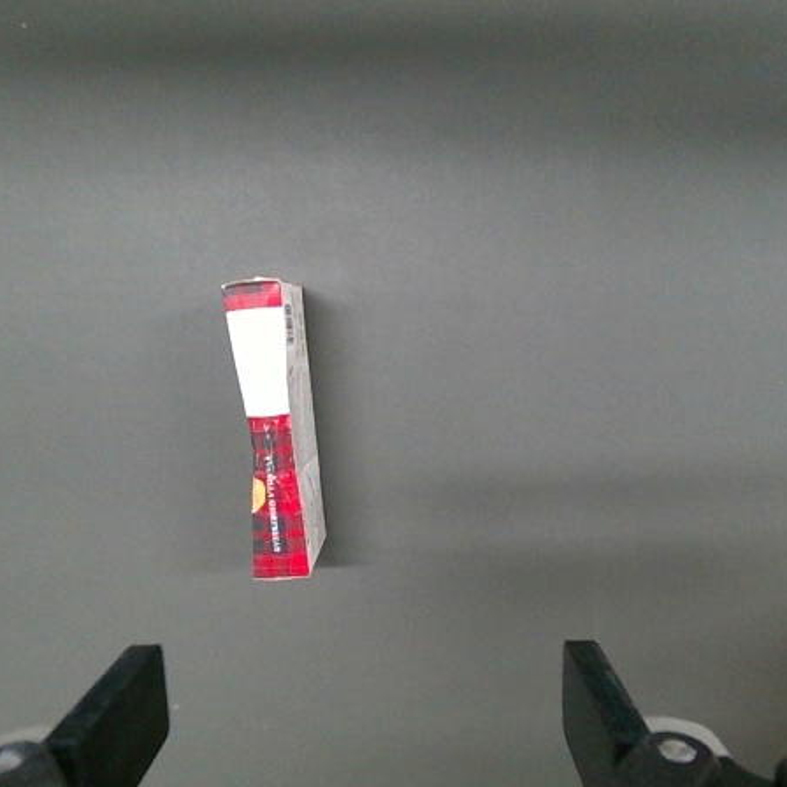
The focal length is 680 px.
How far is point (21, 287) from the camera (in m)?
0.513
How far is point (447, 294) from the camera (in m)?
0.516
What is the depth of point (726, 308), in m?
0.517
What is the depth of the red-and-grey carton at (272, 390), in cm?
47.4
